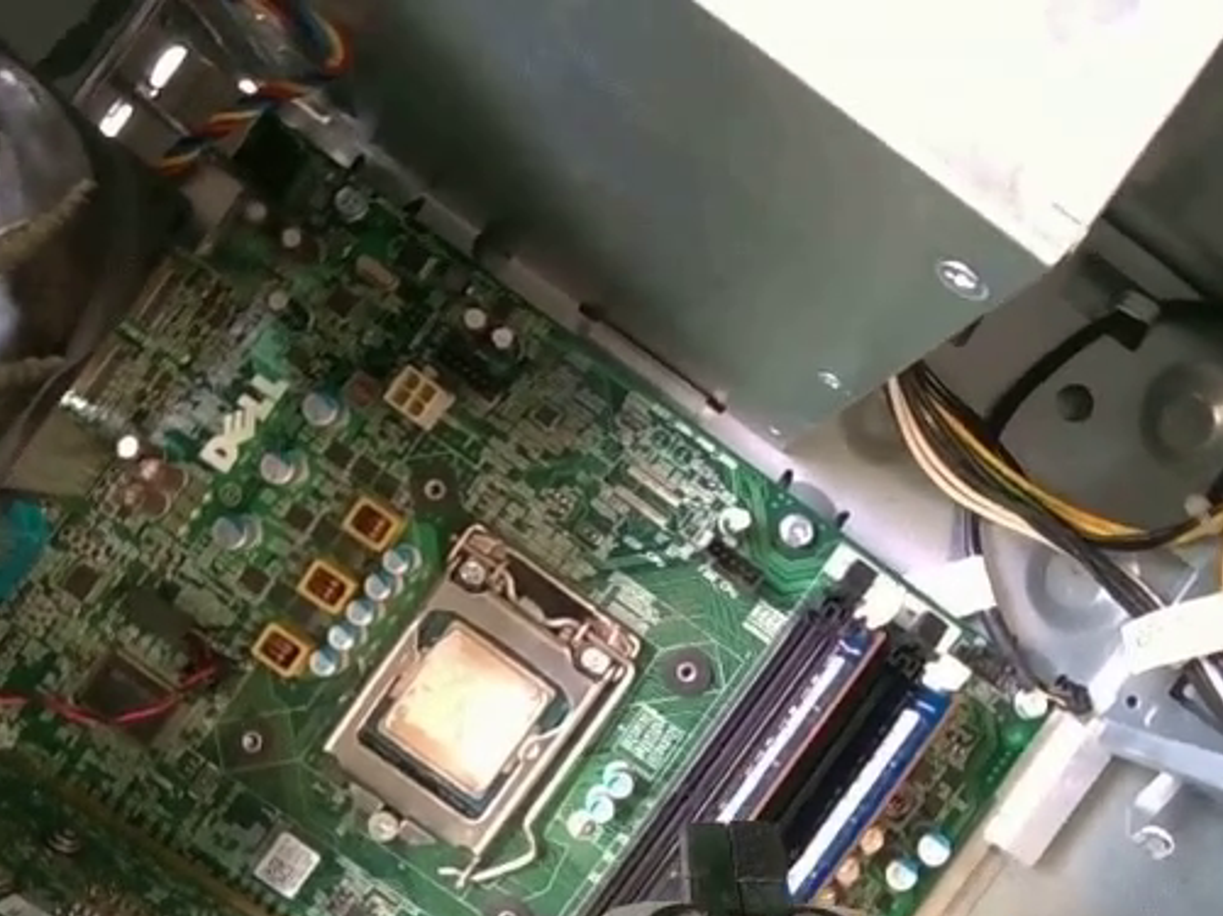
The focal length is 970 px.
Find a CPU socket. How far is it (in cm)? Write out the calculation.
Location: (487, 702)
Endpoints: (408, 816), (563, 584)
Size in the image = sqrt((563 - 408)^2 + (816 - 584)^2) = 279 px
Actual size ≈ 6.6 cm
Distance from the camera = focal length * actual size / size in the image = 970 * 6.6 / 279 = 22.9 cm
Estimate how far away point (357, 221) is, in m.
0.229
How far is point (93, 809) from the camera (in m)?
0.225
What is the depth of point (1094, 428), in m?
0.248
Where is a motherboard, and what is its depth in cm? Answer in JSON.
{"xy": [399, 616], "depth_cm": 22.9}
